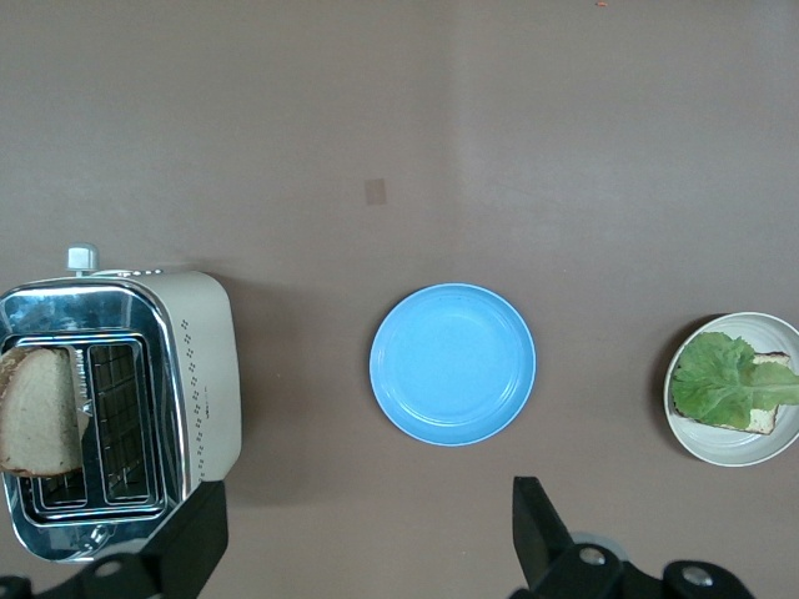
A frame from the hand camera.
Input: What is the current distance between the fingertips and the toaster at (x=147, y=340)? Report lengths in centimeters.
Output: roughly 31.2 centimeters
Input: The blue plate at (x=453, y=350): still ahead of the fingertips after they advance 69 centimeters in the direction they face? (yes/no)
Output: no
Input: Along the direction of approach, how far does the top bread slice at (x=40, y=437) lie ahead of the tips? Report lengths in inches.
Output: roughly 8.4 inches
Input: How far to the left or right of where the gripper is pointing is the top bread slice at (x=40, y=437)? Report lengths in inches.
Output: left: 11.0 inches
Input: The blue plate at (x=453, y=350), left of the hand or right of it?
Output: right
